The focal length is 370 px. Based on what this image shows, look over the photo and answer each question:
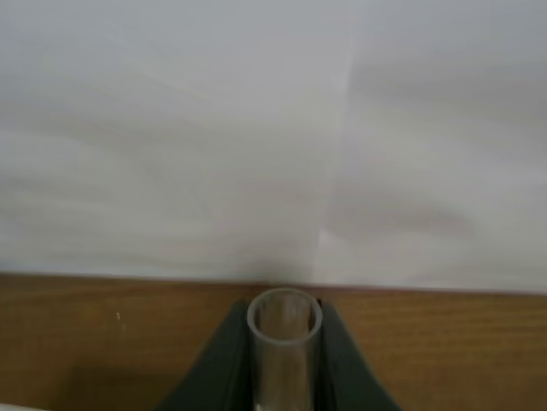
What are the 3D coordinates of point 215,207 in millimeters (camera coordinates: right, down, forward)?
(-41, 1, 272)

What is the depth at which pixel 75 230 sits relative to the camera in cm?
29.1

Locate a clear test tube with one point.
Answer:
(285, 338)

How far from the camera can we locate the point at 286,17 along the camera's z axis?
19.2 cm

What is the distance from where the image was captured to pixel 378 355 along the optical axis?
10.38 inches

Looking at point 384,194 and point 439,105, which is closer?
point 439,105

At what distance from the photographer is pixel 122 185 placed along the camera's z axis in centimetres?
26.3

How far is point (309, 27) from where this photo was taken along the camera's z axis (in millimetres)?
195

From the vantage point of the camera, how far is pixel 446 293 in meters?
0.307

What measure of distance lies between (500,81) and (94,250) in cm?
31.0

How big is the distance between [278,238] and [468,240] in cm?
14.6

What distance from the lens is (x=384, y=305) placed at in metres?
0.297

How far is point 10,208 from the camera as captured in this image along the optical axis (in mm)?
280

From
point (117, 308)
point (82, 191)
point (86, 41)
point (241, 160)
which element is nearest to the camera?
point (86, 41)

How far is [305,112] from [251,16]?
0.198 feet

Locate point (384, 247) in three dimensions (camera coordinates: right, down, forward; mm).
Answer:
(87, 33, 290)

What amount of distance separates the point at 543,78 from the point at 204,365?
0.235 m

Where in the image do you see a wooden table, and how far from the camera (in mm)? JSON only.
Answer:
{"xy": [56, 331], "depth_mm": 275}

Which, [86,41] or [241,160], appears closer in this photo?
[86,41]
